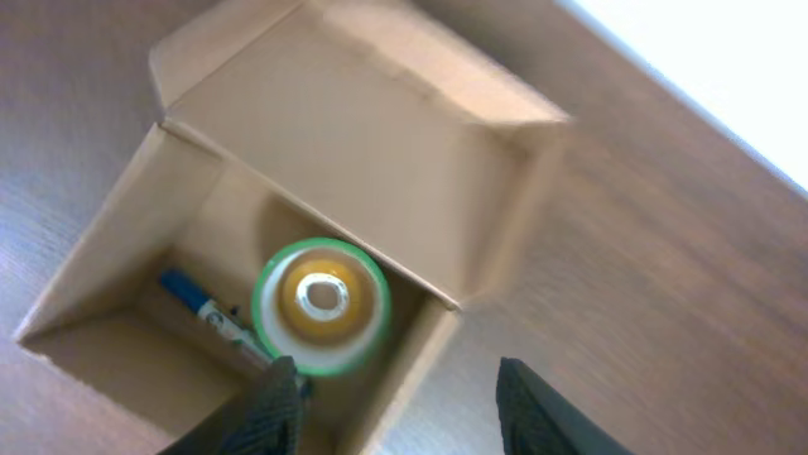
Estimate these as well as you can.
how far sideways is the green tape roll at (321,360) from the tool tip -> 5.7cm to the left
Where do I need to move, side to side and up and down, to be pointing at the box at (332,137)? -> 4.4cm to the left, 1.5cm up
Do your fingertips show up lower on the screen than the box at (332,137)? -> yes
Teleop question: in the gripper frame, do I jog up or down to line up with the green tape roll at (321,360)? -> down
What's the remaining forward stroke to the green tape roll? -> 15.1cm
